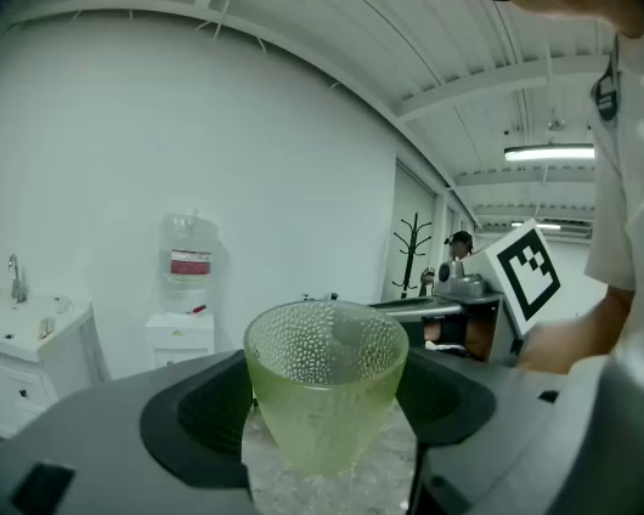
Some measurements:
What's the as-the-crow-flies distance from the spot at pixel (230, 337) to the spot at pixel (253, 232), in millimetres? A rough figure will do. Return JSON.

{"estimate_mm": 658}

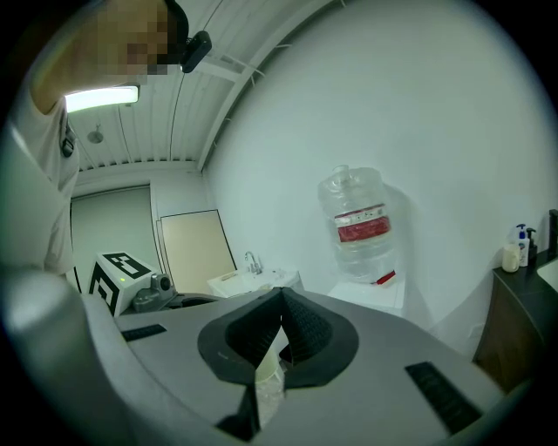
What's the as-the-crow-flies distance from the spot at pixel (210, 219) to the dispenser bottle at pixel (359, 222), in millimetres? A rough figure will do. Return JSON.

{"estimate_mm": 2028}

